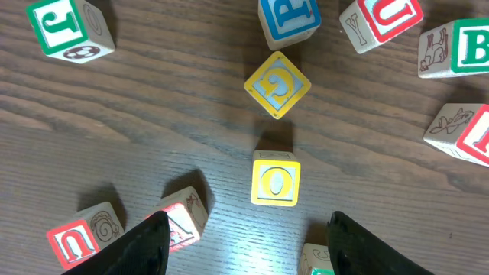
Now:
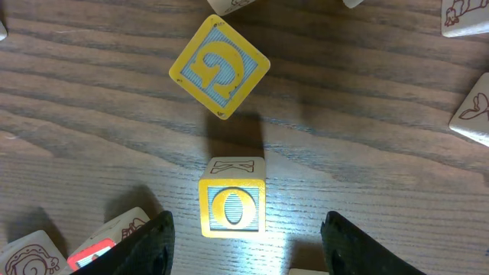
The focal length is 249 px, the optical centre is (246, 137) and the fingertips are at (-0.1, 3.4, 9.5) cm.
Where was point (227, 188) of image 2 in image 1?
[274, 168]
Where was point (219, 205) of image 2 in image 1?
[266, 180]
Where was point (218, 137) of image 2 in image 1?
[261, 135]
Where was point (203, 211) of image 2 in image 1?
[255, 183]
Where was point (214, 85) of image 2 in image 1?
[273, 95]
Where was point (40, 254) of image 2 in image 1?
[108, 220]
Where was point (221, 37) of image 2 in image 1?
[281, 65]
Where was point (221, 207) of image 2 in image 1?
[268, 181]
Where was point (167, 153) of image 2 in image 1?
[220, 145]
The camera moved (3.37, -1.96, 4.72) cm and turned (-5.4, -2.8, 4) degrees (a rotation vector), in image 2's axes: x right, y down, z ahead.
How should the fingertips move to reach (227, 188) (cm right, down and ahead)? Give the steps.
Same point in image 1: (274, 168)
Lens distortion: small
Corrected for the turn = (274, 168) rotated by (5.4, 2.8, -4) degrees = (287, 142)
Shift in x = 287 - 227 = 60 px
Pixels from centre = 287 - 246 = 41 px
Depth = (focal length * move right - pixels from centre * move ahead) / shift = (249 * 3.37 - 41 * 4.72) / 60 = (839.13 - 193.52) / 60 = 645.61 / 60 = 10.8 cm
Right of the camera = (x - centre x) * depth / focal length = (227 - 246) * 10.8 / 249 = -0.8 cm
Down from the camera = (y - centre y) * depth / focal length = (188 - 137) * 10.8 / 249 = 2.2 cm
Offset = (right, down, depth) - fingertips = (-0.8, 2.2, 10.8) - (-0.1, 3.4, 9.5) = (-0.7, -1.2, 1.3) cm
Would the fingertips close on that exact spot? no
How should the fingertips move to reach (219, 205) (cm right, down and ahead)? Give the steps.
Same point in image 1: (266, 180)
Lens distortion: small
Corrected for the turn = (266, 180) rotated by (5.4, 2.8, -4) degrees = (280, 154)
Shift in x = 280 - 219 = 61 px
Pixels from centre = 280 - 246 = 34 px
Depth = (focal length * move right - pixels from centre * move ahead) / shift = (249 * 3.37 - 34 * 4.72) / 61 = (839.13 - 160.48) / 61 = 678.65 / 61 = 11.1 cm
Right of the camera = (x - centre x) * depth / focal length = (219 - 246) * 11.1 / 249 = -1.2 cm
Down from the camera = (y - centre y) * depth / focal length = (205 - 137) * 11.1 / 249 = 3.0 cm
Offset = (right, down, depth) - fingertips = (-1.2, 3.0, 11.1) - (-0.1, 3.4, 9.5) = (-1.1, -0.4, 1.6) cm
Would the fingertips close on that exact spot? no
